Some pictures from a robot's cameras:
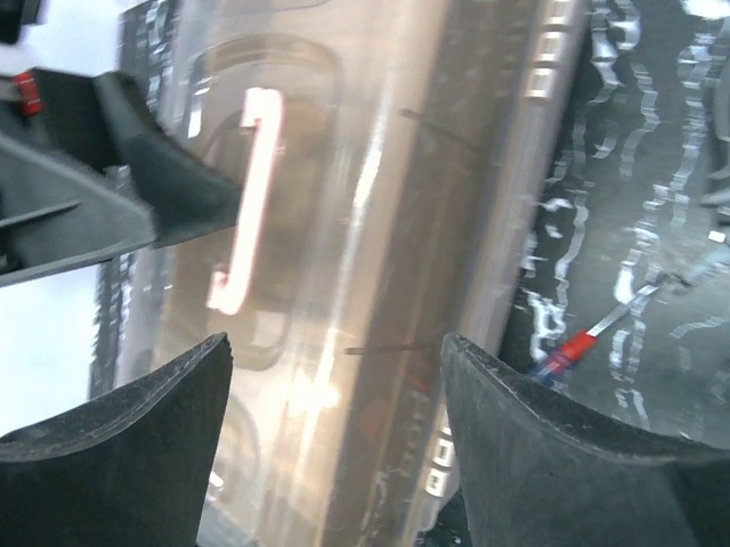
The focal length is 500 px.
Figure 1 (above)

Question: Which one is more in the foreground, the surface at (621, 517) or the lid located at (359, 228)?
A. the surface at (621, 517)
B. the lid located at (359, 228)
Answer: A

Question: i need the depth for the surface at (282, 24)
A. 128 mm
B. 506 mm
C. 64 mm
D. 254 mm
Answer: D

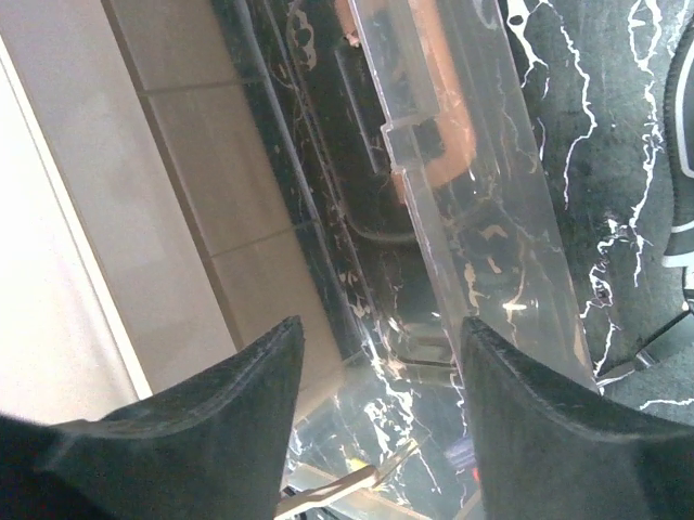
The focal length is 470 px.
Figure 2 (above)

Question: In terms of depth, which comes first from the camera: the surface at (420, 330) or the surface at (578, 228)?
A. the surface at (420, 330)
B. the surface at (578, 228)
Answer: B

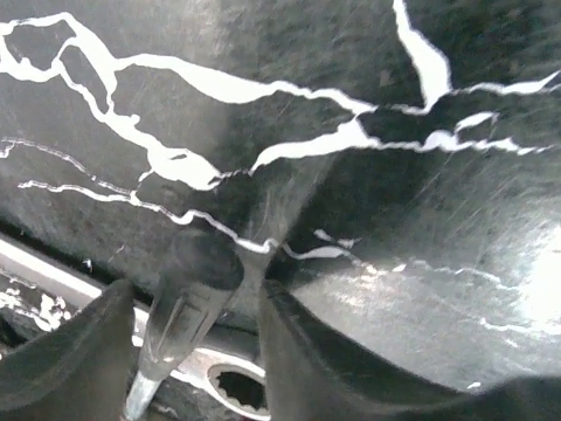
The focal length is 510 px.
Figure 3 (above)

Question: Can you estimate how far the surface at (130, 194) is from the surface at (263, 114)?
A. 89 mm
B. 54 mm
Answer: B

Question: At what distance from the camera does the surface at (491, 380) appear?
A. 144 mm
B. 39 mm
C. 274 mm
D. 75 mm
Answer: A

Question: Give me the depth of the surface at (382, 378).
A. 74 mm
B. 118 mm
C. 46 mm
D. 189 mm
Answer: A

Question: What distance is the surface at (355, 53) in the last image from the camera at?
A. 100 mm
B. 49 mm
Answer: A

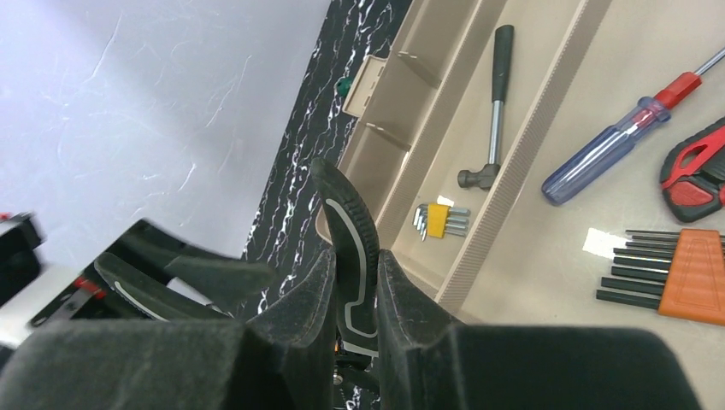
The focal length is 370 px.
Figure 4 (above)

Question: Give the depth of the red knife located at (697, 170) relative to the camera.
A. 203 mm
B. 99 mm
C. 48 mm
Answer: A

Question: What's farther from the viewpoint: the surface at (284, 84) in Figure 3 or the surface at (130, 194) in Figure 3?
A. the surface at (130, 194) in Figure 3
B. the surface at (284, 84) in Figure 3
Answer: A

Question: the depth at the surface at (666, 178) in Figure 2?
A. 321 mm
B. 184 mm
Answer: B

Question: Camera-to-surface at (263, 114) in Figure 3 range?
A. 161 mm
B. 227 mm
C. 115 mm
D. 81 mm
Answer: C

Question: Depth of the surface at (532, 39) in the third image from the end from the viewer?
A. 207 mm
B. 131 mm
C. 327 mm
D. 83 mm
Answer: A

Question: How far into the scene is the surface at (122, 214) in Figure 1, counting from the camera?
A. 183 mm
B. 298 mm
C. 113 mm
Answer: A

